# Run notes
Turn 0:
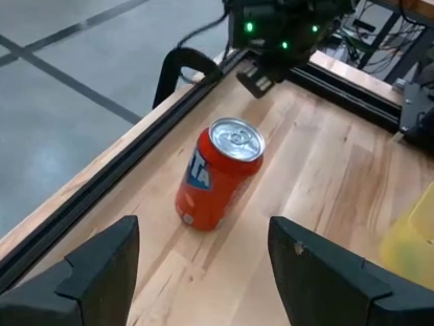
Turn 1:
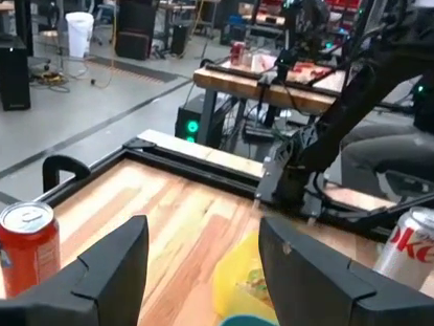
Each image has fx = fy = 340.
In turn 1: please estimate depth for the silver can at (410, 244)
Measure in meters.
0.51
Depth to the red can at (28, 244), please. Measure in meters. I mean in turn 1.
0.34
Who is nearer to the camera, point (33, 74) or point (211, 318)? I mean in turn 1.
point (211, 318)
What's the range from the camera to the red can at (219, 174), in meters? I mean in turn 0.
0.31
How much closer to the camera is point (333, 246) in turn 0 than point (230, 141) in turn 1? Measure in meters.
2.72
